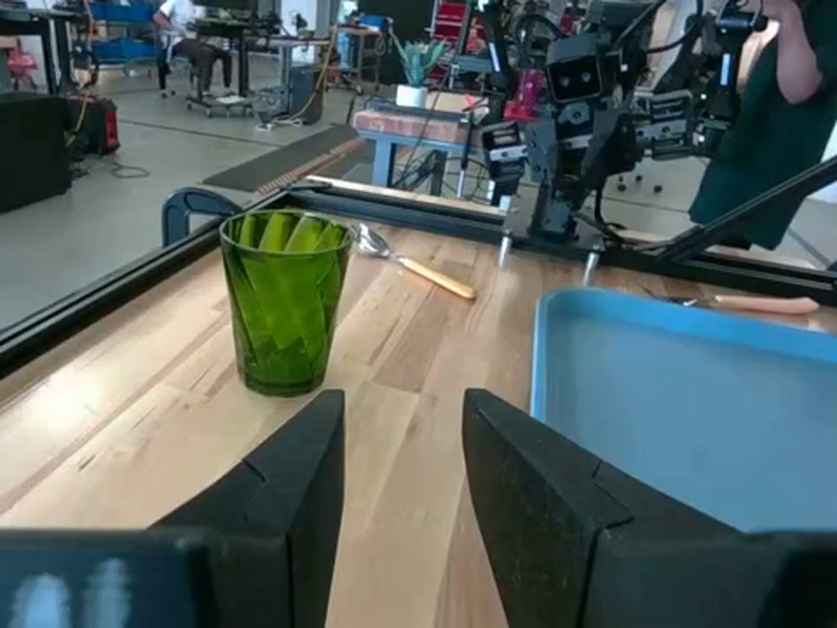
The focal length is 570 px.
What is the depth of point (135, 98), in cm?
608.2
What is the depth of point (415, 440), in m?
0.376
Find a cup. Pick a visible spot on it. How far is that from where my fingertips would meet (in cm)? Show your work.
Where the fingertips would meet: at (411, 418), depth ≈ 11.0 cm
Cup: at (286, 299), depth ≈ 36.8 cm
Forward = object depth - fingertip depth = 36.8 - 11.0 = 25.8 cm
Right of the fingertips ≈ -5.7 cm
Down from the fingertips ≈ -3.2 cm
Total distance = √(forward² + right² + down²) = √(25.8² + (-5.7)² + (-3.2)²) = 26.6 cm
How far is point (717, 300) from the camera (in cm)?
63.4
